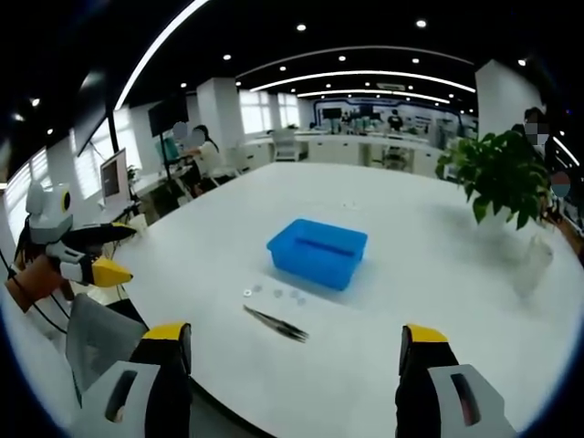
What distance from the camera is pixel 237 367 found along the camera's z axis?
21.5cm

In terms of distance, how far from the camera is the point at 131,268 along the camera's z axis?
41.2cm

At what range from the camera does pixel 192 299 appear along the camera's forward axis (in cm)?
32.4

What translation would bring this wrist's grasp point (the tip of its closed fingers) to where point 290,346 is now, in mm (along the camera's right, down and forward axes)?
(-10, 96, 118)

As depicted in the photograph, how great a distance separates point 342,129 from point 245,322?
5.781m

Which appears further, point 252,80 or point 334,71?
point 252,80

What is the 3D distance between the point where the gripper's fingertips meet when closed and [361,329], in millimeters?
177

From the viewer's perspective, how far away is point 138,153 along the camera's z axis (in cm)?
280.4

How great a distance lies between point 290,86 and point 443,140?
16.114 ft

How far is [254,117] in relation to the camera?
16.217 feet

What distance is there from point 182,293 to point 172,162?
1.736m

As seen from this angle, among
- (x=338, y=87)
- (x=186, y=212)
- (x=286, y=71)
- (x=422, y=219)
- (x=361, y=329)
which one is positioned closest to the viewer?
(x=361, y=329)

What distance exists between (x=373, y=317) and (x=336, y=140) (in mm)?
2682

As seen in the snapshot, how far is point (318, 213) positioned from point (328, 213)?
28 millimetres

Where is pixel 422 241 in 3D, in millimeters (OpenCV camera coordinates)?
(322, 16, 408)

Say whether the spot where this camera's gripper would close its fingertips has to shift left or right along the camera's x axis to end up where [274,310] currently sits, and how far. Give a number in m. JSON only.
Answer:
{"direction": "left", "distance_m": 0.037}

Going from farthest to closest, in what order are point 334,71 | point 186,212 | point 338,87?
point 338,87 > point 334,71 > point 186,212

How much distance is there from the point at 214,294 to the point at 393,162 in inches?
179.92

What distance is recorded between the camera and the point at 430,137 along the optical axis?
2.218 metres

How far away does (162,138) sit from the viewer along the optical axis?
4.502 feet

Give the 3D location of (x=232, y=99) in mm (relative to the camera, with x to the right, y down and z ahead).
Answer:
(-1421, -3089, 3456)

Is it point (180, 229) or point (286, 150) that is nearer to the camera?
point (180, 229)

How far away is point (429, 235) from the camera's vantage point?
42.1 centimetres

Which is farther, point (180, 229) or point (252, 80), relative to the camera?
point (252, 80)

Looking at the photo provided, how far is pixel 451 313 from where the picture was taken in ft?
0.758

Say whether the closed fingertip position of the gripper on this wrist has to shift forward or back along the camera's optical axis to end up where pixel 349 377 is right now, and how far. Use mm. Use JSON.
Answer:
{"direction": "forward", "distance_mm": 67}

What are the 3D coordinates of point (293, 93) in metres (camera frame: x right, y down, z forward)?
(-0.037, -4.670, 5.128)
